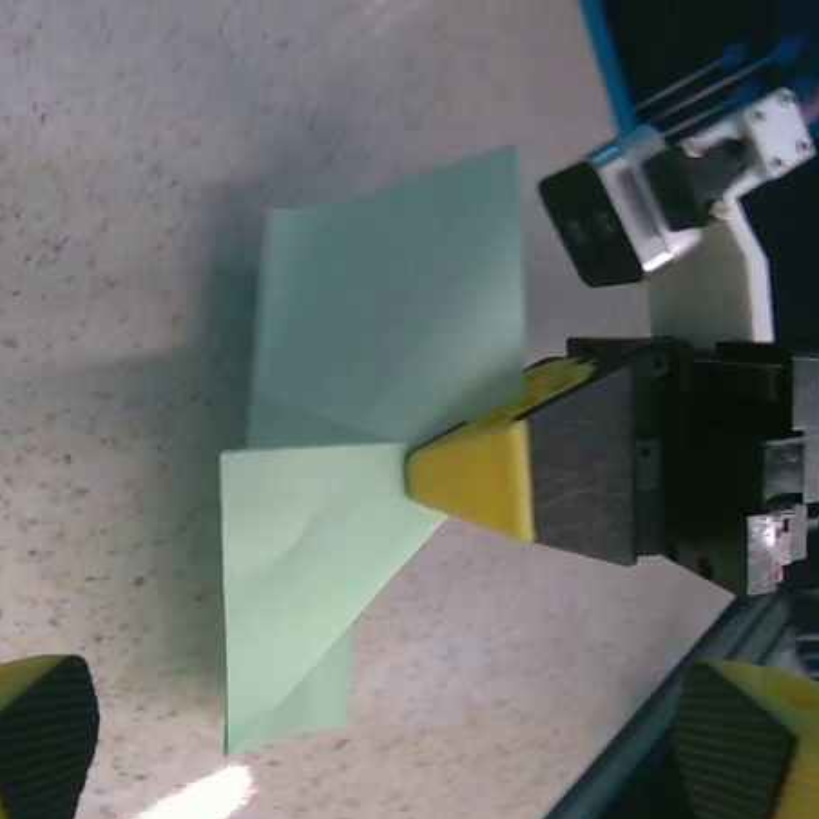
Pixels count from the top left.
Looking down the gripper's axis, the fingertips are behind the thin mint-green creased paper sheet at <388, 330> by 15.0 centimetres.
